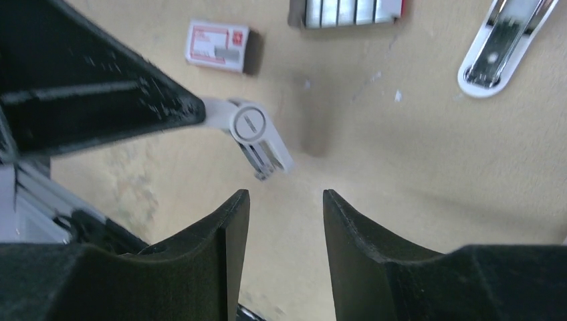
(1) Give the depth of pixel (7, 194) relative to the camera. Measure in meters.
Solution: Estimated at 0.503 m.
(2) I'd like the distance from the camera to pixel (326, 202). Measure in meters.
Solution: Estimated at 0.134 m.
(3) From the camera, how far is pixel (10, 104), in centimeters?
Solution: About 10.9 cm.
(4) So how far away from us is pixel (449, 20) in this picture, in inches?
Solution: Its depth is about 7.2 in.
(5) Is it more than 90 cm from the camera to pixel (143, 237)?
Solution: no
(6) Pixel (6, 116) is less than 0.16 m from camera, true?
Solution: yes
